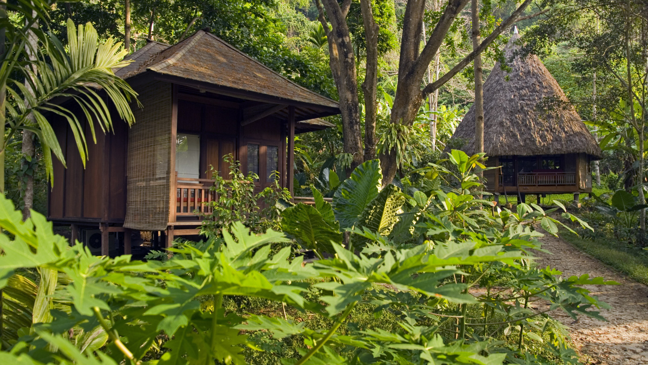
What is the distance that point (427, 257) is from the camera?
120cm

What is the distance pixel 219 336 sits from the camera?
133 cm

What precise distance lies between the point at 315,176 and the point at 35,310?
44.9ft

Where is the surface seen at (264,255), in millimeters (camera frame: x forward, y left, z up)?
(1165, 146, -180)

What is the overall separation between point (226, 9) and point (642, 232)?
522 inches

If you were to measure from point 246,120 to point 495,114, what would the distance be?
1296 centimetres

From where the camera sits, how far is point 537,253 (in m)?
10.1

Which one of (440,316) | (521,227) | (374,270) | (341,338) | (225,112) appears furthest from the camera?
(225,112)

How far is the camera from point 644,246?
1126 cm

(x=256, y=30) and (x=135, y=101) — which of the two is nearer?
(x=135, y=101)

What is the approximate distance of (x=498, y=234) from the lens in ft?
8.74

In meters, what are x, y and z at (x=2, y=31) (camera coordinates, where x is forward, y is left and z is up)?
(2.38, 1.62, 0.76)

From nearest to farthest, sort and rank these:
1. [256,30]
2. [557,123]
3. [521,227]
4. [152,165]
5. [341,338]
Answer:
[341,338], [521,227], [152,165], [256,30], [557,123]

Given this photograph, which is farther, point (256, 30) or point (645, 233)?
point (256, 30)

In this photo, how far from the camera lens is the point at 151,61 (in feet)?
29.9

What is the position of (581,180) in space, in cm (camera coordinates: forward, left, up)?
(1917, -1047, 10)

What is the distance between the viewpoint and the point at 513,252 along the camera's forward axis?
3.73 feet

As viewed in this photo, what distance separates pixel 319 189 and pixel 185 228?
522 centimetres

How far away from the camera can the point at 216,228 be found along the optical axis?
653 centimetres

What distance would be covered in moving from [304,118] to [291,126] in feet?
4.33

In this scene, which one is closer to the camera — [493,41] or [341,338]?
[341,338]

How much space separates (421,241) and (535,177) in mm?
17369

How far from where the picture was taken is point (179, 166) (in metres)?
9.73
